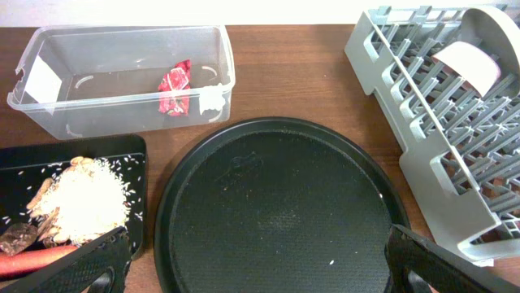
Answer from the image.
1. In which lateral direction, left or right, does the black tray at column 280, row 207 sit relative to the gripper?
Right.
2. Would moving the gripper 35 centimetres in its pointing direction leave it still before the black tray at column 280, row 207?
No.
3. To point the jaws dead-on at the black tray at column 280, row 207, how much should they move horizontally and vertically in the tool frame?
Right 3.0 centimetres / down 18.5 centimetres.
